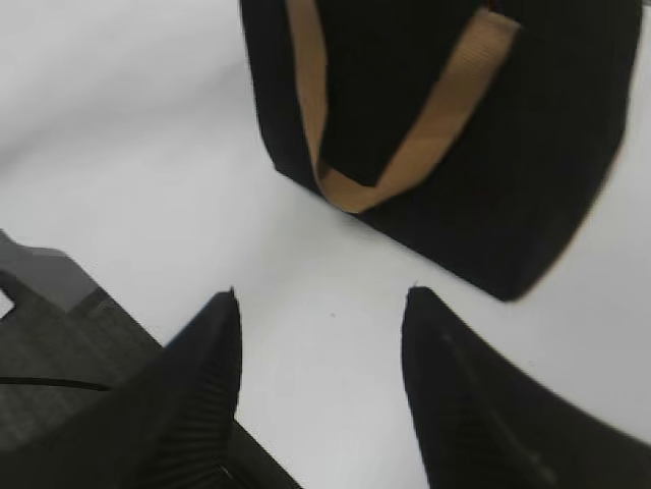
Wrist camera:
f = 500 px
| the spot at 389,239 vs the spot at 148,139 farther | The spot at 148,139. |
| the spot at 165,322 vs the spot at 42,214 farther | The spot at 42,214. |
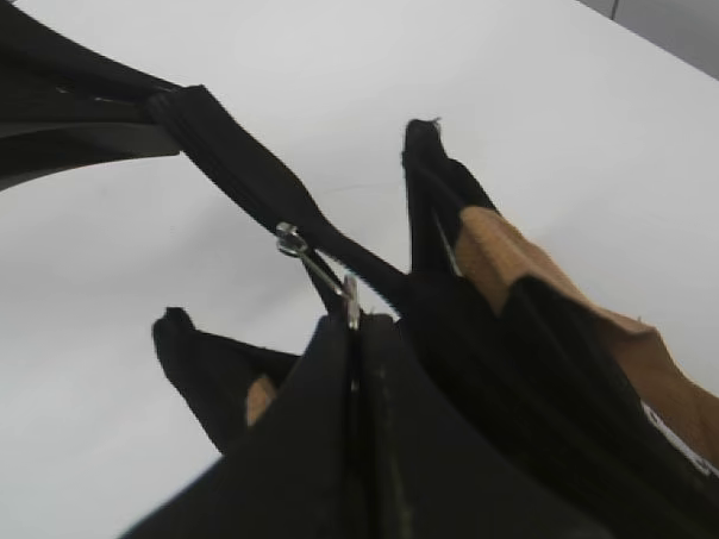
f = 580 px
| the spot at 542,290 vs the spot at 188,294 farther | The spot at 188,294. |
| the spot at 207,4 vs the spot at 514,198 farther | The spot at 207,4. |
